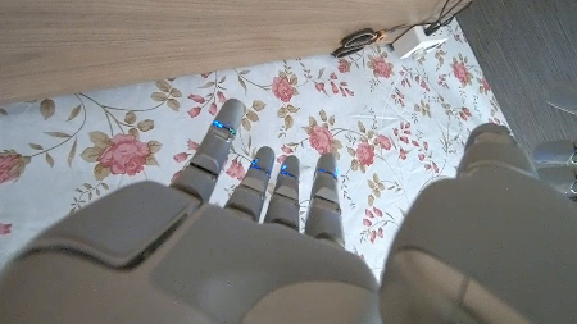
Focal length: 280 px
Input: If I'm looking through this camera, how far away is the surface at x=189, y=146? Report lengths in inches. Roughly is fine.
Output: about 17 in
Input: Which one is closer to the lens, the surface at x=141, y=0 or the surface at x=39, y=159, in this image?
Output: the surface at x=141, y=0
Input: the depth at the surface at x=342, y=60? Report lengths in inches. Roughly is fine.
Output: about 25 in
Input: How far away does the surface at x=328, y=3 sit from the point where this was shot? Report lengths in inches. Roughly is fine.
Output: about 17 in
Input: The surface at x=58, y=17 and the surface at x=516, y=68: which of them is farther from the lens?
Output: the surface at x=516, y=68
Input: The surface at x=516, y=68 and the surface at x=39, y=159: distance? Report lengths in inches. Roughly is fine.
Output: about 75 in
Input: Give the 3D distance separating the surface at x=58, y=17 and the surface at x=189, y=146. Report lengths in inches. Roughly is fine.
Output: about 8 in
